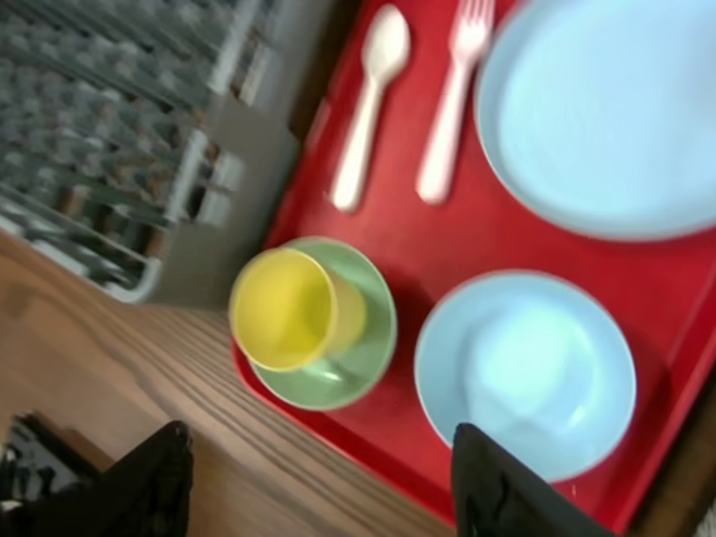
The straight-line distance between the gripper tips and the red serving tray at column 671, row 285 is 0.289 m.
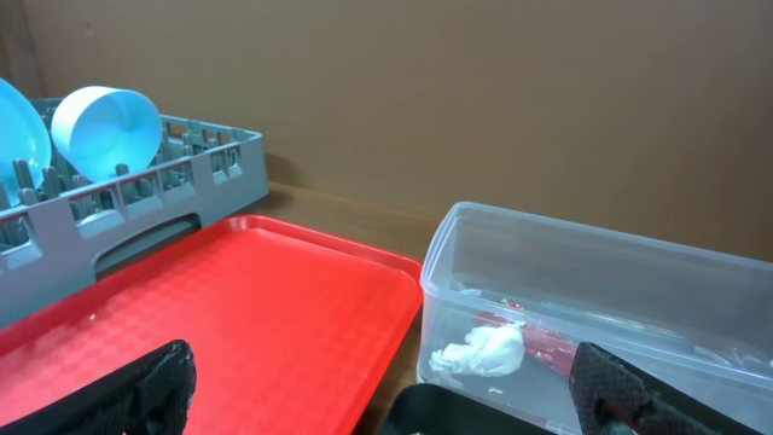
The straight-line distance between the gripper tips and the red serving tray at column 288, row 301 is 0.326 m.
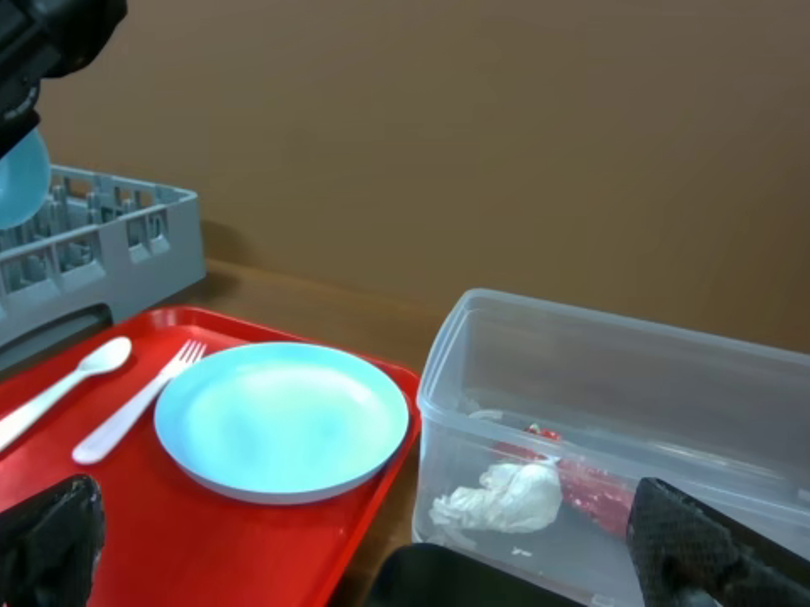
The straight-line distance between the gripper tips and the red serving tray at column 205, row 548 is 0.254 m.
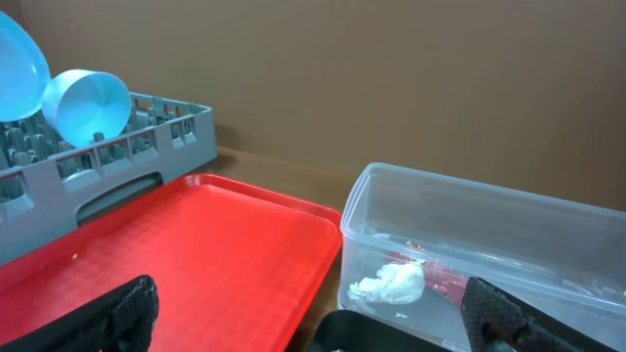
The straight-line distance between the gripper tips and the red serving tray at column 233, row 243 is 0.326 m.
